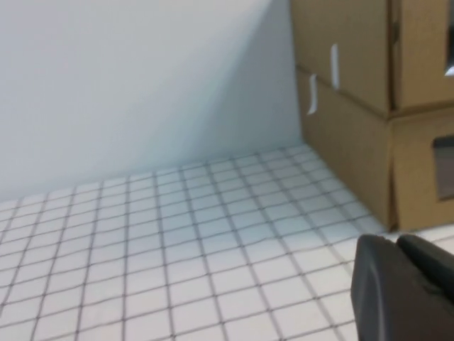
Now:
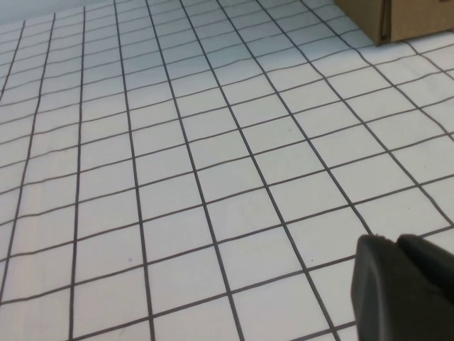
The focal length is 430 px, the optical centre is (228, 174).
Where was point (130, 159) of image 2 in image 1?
[170, 338]
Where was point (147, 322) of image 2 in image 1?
out of view
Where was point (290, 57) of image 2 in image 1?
[311, 238]
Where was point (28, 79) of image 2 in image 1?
[78, 248]
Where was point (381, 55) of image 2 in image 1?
hidden
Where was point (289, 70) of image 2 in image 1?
[311, 252]
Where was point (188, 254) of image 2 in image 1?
out of view
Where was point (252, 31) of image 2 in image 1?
[275, 210]
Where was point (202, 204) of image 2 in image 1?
out of view
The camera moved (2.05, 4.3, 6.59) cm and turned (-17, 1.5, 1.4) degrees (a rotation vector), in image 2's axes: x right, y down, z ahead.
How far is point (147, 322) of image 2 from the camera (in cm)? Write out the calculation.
In image 1: out of view, so can't triangulate
Depth ≈ 25.7 cm
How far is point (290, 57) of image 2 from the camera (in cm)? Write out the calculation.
In image 1: (311, 238)
Lens distortion: small
With the camera's turn undone = (311, 238) rotated by (17, -1.5, -1.4) degrees = (299, 108)
Shift in y = 108 - 57 = 51 px
Pixels from centre = 108 - 174 = -66 px
Depth = (focal length * move down - pixels from centre * move ahead) / shift = (430 * 4.3 - (-66) * 6.59) / 51 = (1849 - (-434.94)) / 51 = 2283.94 / 51 = 44.8 cm
